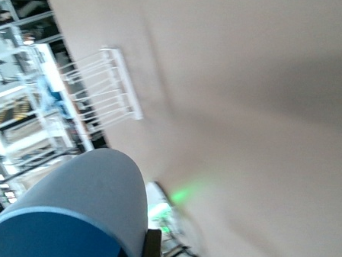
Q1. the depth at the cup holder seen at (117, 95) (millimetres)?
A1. 1036 millimetres.

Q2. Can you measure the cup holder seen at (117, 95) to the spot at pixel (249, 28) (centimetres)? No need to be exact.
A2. 71 centimetres.

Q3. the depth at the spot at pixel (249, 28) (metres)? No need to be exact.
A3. 0.39 metres.

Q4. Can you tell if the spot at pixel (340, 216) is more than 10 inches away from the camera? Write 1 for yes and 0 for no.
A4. 1

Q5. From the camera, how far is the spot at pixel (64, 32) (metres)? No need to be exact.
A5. 1.49 metres.

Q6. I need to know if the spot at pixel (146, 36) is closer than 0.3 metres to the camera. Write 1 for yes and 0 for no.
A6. 0

